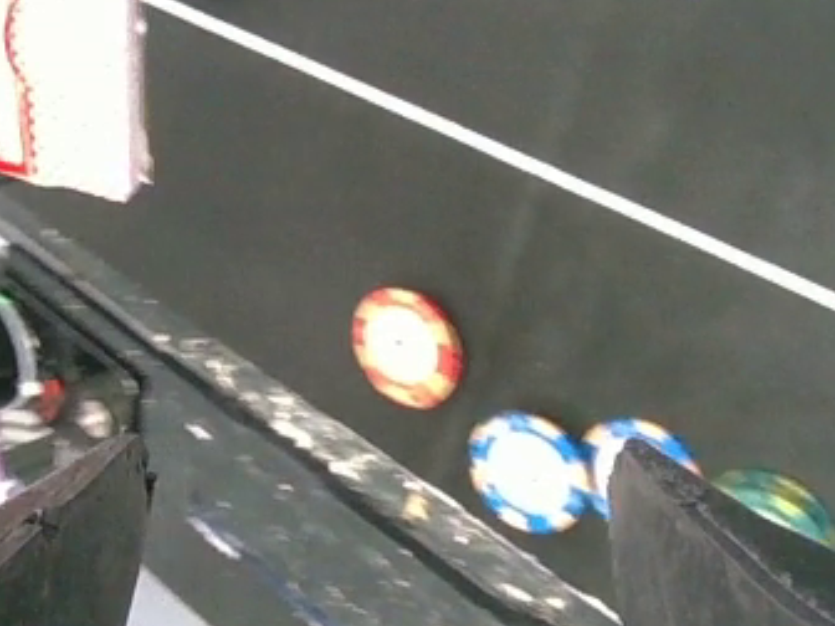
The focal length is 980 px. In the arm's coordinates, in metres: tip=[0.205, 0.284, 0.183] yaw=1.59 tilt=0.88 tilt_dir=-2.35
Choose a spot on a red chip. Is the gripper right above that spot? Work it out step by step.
Red chip: at (408, 344)
Spot straight below the gripper: (762, 274)
Error right in the image ≈ -0.115 m
Error up in the image ≈ -0.039 m
Image right, in the arm's axes = (cos(yaw), sin(yaw)) = (cos(1.59), sin(1.59)) = (-0.019, 1.000)
Image up, in the arm's axes = (-sin(yaw), cos(yaw)) = (-1.000, -0.019)
Move = error right × image right + error up × image up = -0.115 × (-0.019, 1.000) + (-0.039) × (-1.000, -0.019) = (0.041, -0.114) m
Goal = tip + move = (0.205, 0.284) + (0.041, -0.114) = (0.246, 0.170) m
Distance to move = √(0.041² + (-0.114)²) = 0.121 m
Lined up (within 0.02 m)? 0.121 ≥ 0.02, so no
